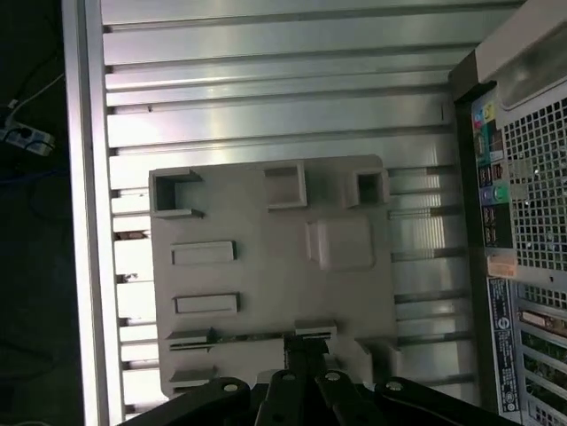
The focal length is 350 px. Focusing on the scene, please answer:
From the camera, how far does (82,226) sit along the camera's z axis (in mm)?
325

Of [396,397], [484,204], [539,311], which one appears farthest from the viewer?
[484,204]

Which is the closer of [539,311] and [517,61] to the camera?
[517,61]

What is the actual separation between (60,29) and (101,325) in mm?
1252

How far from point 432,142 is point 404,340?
18.9 centimetres

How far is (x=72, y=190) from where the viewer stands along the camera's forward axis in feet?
1.068

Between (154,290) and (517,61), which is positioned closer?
(517,61)

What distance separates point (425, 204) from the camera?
332 mm

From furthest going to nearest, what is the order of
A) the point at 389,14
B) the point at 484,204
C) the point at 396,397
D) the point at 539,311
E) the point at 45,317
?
1. the point at 45,317
2. the point at 389,14
3. the point at 484,204
4. the point at 539,311
5. the point at 396,397

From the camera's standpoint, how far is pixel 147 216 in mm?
327

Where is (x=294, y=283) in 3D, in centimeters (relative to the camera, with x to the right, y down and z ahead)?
(1.1, 5.9, 32.0)

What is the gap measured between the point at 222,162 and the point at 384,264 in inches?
7.01

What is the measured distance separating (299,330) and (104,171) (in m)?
0.231

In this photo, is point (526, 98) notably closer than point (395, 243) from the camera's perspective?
Yes

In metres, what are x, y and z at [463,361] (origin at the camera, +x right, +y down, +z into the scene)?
(0.171, 0.135, 0.328)

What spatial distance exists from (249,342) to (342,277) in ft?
0.337

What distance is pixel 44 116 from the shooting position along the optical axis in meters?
1.146

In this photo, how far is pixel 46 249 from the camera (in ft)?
3.689

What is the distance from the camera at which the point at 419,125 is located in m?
0.335

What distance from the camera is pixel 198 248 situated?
30.9cm

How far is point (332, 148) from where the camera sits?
33.3cm

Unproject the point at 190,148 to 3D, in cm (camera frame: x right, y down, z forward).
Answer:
(-8.7, -6.6, 33.1)

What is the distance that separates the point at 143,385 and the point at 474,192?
0.351 m
